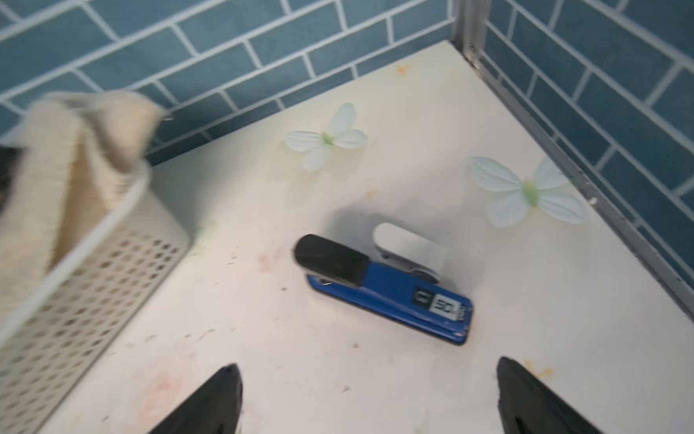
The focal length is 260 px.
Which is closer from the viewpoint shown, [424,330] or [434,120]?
[424,330]

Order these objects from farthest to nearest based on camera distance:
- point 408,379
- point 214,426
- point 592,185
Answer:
point 592,185, point 408,379, point 214,426

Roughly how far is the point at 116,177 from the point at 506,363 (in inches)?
11.32

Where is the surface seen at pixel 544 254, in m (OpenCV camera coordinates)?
(0.177, 0.031, 0.227)

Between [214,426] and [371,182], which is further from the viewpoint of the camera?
[371,182]

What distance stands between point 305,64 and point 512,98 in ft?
0.965

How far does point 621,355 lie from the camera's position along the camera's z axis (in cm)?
18.3

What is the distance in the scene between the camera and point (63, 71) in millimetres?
324

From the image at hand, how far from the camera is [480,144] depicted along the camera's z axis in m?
0.295

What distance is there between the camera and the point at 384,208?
0.943 ft

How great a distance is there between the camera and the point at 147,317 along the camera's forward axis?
0.300 metres

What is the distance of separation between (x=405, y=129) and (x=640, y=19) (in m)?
0.211

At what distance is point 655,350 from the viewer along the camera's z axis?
0.179 meters

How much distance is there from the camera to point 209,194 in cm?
36.6

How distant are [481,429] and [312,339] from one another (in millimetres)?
147

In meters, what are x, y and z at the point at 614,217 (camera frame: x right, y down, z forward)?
(0.278, 0.000, 0.260)

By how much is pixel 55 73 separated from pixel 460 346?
20.05 inches

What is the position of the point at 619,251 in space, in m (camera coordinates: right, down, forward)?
(0.232, 0.027, 0.212)

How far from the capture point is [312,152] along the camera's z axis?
35.3 centimetres

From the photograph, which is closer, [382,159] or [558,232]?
[558,232]

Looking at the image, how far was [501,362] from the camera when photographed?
8.9cm

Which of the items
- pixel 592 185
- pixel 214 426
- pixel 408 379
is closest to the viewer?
pixel 214 426
